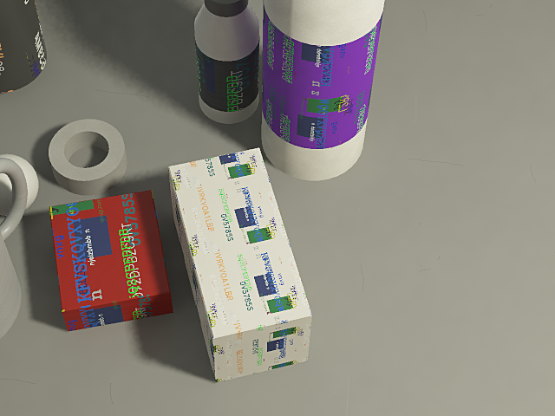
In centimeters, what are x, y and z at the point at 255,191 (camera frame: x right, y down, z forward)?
(-1.4, -1.0, 72.8)

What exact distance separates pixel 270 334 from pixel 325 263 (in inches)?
4.13

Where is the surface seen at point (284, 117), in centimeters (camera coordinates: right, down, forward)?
(0.5, -6.1, 76.2)

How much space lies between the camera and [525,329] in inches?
29.74

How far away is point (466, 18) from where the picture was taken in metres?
0.901

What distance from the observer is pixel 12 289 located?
0.733 m

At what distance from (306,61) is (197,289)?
6.25 inches

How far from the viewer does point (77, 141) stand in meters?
0.818

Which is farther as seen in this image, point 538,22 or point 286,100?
point 538,22

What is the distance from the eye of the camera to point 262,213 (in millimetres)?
720

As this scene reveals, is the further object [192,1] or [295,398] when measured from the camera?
[192,1]

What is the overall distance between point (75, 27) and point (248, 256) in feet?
0.951

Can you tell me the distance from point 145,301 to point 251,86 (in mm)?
182

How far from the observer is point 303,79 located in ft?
2.359

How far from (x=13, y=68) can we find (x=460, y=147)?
0.334 metres

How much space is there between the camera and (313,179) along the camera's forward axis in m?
0.814

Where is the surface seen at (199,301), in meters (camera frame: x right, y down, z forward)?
(-0.049, 0.059, 0.713)

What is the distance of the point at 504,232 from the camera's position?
79.5 centimetres

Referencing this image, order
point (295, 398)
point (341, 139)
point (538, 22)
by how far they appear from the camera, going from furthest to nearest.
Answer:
point (538, 22) → point (341, 139) → point (295, 398)

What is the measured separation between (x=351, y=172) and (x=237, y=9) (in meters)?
0.151

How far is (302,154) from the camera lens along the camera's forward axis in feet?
2.590

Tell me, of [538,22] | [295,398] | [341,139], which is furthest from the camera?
[538,22]
